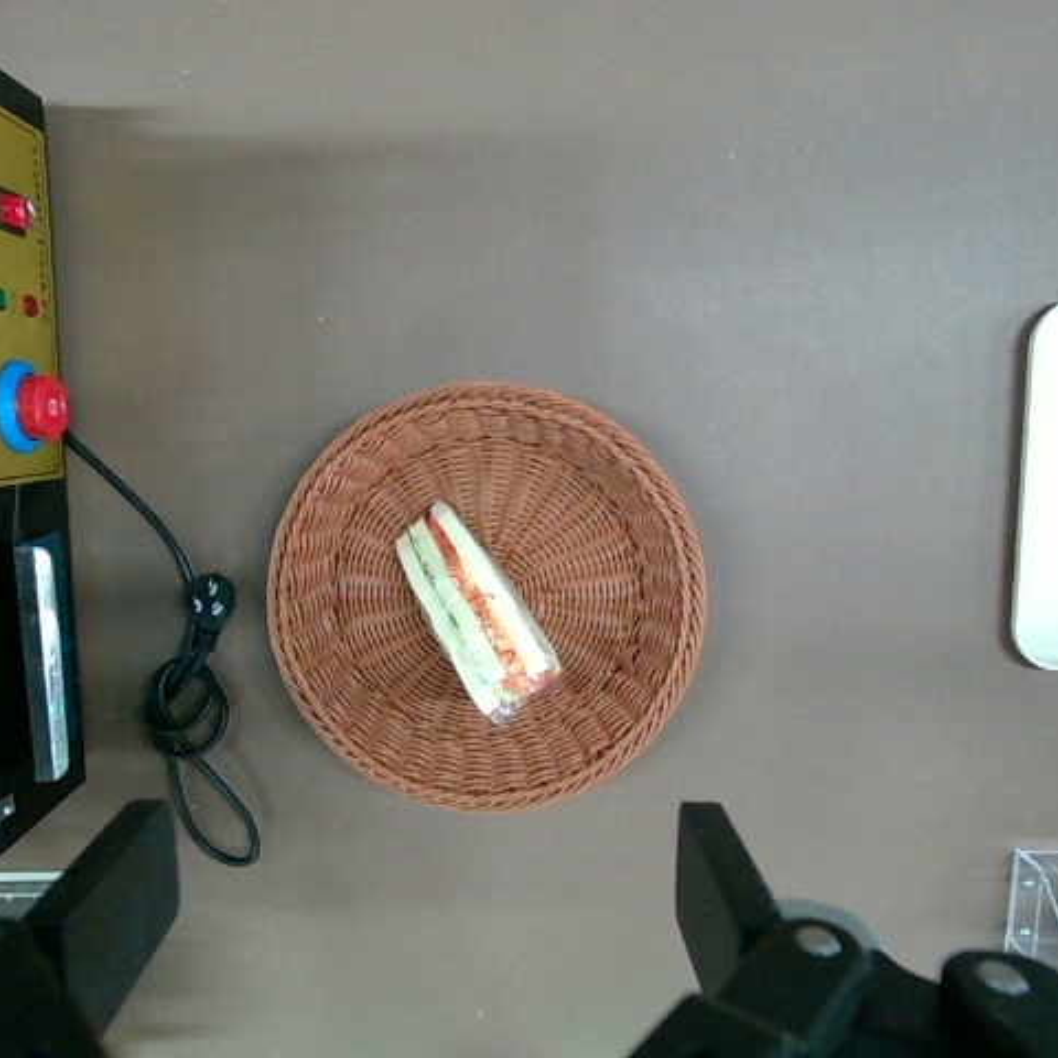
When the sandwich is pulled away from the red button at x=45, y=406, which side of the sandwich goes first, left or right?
right
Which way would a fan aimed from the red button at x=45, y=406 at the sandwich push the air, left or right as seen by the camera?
right
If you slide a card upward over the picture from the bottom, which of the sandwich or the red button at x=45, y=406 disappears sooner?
the sandwich
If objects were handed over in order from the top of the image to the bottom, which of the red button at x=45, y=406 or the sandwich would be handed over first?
the red button
